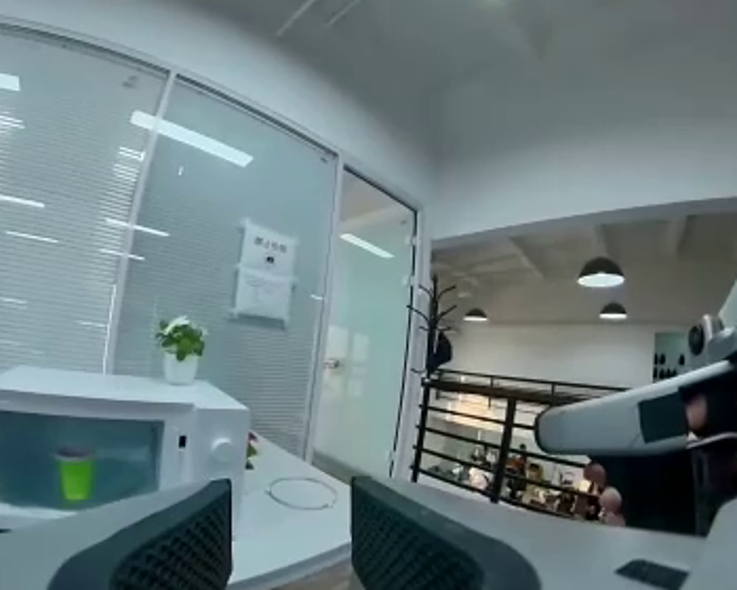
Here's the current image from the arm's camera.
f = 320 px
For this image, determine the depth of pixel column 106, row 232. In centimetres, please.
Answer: Estimated at 103.3 centimetres.
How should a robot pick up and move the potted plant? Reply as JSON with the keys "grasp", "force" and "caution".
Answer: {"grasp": "hold the white pot by its sides, not the leaves", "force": "gentle but firm", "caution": "keep it upright so it does not tip or spill"}
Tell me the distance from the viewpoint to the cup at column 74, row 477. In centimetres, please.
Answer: It's about 33.7 centimetres away.
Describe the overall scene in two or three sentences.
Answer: A robot gripper with two dark textured fingers faces a white table in a bright indoor space with glass partition walls. On the table is a white microwave with a green cup behind its window and a small potted plant on top. To the right, dark railings overlook a lower area with black dome lamps hanging from the ceiling.
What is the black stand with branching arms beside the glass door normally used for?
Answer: Hanging coats and bags
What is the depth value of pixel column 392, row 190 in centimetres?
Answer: The camera is 255.4 centimetres from pixel column 392, row 190.
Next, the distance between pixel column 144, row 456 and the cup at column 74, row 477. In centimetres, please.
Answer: Estimated: 13.2 centimetres.
